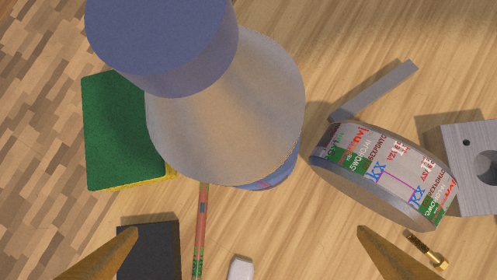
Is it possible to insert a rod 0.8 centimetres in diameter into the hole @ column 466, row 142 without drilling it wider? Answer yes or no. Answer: no
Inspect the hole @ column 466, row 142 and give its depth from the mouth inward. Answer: 0.6 centimetres
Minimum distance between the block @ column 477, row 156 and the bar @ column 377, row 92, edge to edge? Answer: 4.2 centimetres
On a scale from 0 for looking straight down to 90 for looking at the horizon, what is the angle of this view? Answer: 14°
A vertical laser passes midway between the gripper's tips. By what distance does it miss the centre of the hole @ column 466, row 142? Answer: 14.3 centimetres
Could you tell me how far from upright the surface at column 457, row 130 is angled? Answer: 90°
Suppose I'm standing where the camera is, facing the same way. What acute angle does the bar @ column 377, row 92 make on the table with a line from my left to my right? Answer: 34°
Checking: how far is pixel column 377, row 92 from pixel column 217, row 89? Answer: 18.9 centimetres
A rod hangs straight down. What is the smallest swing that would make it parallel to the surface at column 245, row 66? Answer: 27°
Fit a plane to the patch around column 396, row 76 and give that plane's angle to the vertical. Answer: 90°
